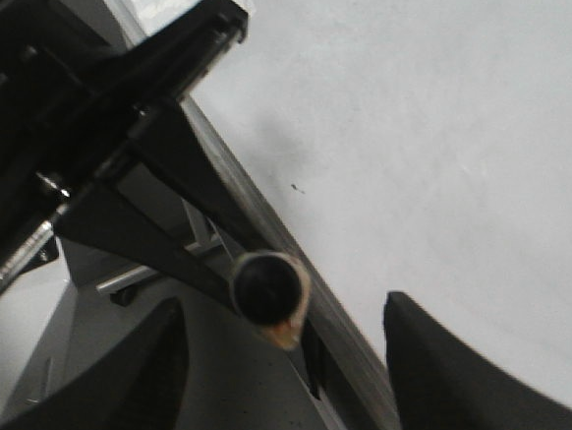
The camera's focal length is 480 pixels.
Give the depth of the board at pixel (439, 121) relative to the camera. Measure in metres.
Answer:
It's roughly 0.247 metres from the lens.
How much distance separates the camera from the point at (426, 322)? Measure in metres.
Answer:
That's 0.095 metres.
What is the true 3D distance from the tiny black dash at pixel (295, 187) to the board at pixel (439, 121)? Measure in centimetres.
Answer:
Close to 9.6 centimetres.
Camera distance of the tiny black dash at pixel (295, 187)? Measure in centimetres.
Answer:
About 30.0 centimetres from the camera.
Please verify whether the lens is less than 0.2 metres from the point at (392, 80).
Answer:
No
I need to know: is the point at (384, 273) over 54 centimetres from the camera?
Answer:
No
